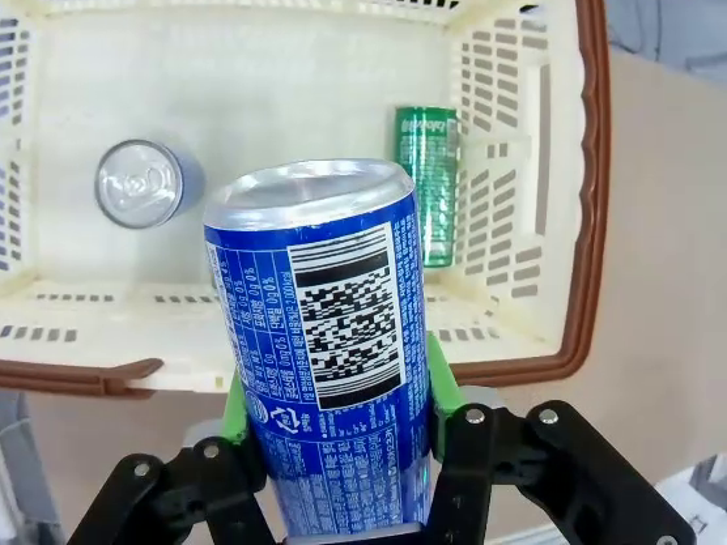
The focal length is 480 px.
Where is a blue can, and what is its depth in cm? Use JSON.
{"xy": [330, 349], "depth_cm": 9.8}
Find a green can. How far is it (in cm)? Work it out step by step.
Location: (429, 183)
Endpoints: (426, 107), (426, 267)
Span in the image = 267 - 107 = 160 px
True span ~ 12.5 cm
Depth = focal length * true span / span in the image = 480 * 12.5 / 160 = 37.5 cm
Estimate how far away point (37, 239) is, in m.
0.368
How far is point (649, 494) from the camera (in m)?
0.065
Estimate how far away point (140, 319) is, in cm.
28.3
